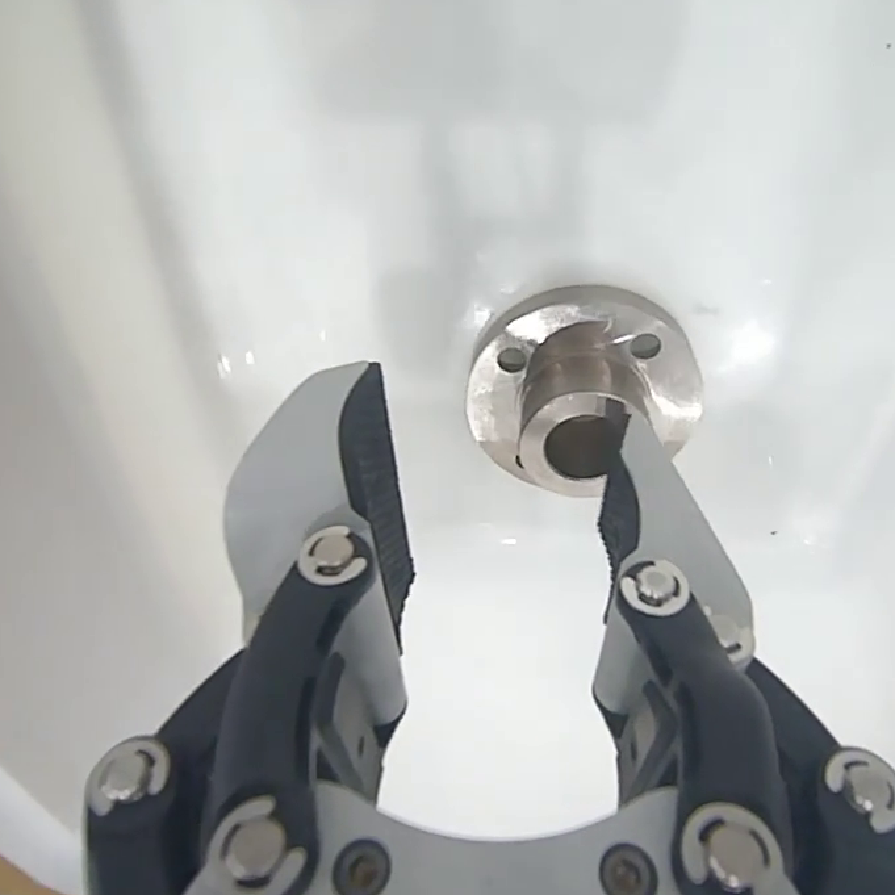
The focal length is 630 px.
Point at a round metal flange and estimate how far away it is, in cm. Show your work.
Location: (565, 360)
Opposite edges: (478, 441), (681, 332)
Size in the image = sqrt((681 - 478)^2 + (441 - 332)^2) = 230 px
Real size ≈ 5.4 cm
Distance from the camera = focal length * real size / size in the image = 630 * 5.4 / 230 = 14.8 cm
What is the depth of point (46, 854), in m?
0.113
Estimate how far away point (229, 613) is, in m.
0.217
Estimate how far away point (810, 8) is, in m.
0.106
